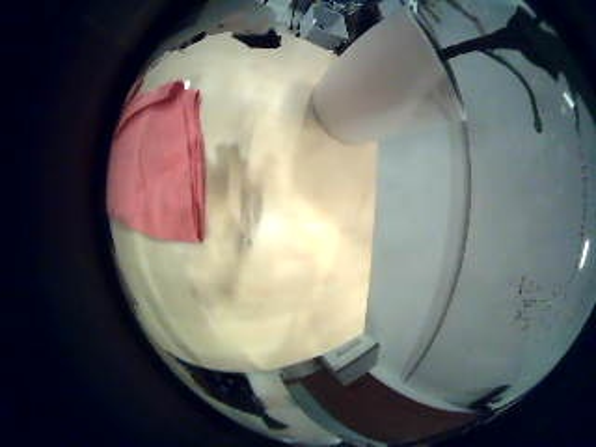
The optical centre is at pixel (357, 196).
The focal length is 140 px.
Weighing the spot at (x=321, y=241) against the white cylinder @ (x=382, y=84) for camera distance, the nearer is the white cylinder @ (x=382, y=84).
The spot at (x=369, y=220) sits 32.7cm from the camera.
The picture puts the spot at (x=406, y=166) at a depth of 74.6cm.
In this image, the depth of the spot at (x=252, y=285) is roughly 16.4cm.
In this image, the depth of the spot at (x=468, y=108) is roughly 48.9cm.
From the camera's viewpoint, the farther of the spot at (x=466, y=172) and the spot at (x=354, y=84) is the spot at (x=466, y=172).
